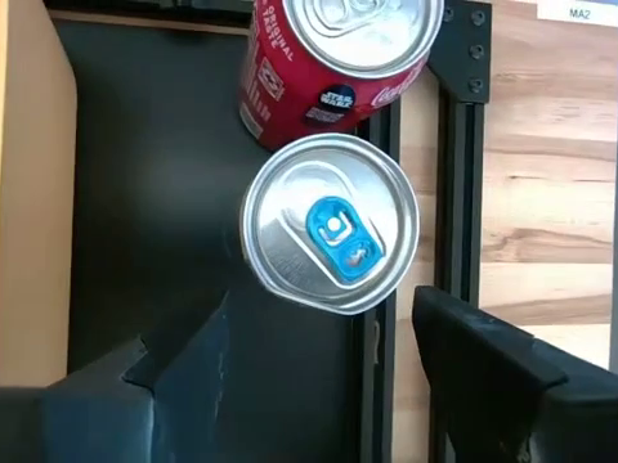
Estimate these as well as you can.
(1) How far is the red can @ column 335, row 58 from where the picture was taken (centimetres)?
Solution: 13.1
(2) what depth is the spot at column 63, row 358 at
Use centimetres.
Solution: 20.9
(3) how far between the red can @ column 335, row 58 and the spot at column 93, row 22
Use centimetres.
Solution: 16.8
